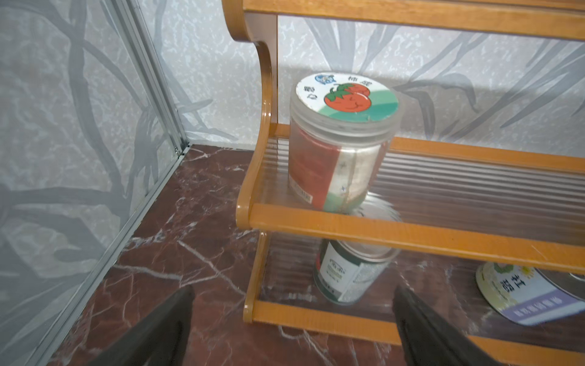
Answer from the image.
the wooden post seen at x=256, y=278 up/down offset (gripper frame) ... 13.0 cm down
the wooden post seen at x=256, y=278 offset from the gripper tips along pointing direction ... 11.7 cm
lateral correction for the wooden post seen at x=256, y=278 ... left
